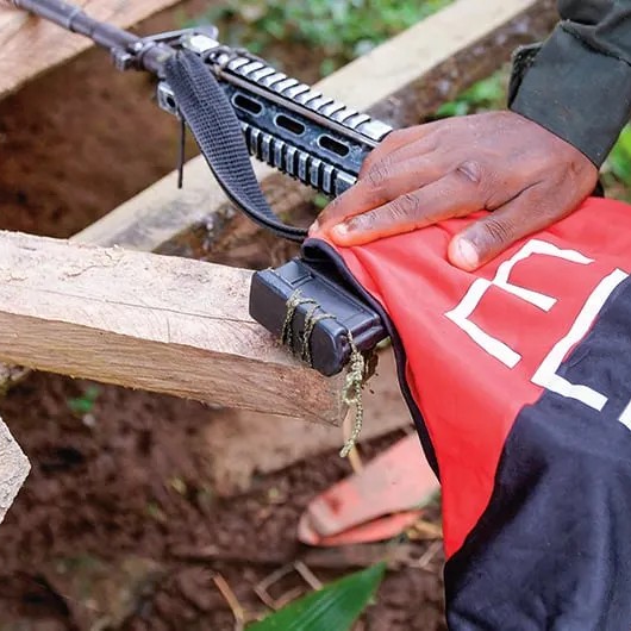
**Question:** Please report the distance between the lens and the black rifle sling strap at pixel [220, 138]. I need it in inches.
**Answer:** 42.5 in

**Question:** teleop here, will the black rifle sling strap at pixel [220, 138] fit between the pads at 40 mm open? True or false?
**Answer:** true

